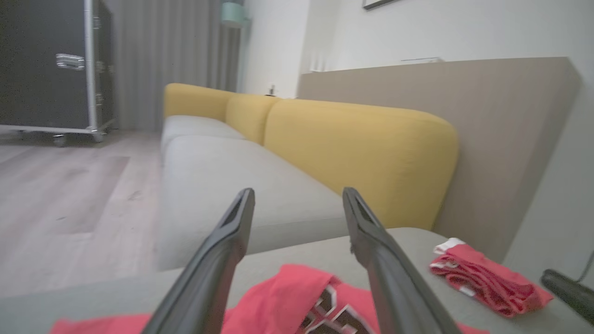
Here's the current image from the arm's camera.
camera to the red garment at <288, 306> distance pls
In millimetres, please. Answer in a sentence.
The red garment at <288, 306> sits about 218 millimetres away.
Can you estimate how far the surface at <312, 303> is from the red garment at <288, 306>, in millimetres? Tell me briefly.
Best guess: 25 millimetres.
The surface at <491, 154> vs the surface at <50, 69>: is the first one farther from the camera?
No.
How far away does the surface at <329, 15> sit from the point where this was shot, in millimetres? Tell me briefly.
Around 1745 millimetres.
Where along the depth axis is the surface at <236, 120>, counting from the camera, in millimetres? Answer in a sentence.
The camera is 2116 millimetres from the surface at <236, 120>.
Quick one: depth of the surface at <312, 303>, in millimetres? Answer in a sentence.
The surface at <312, 303> sits about 227 millimetres away.
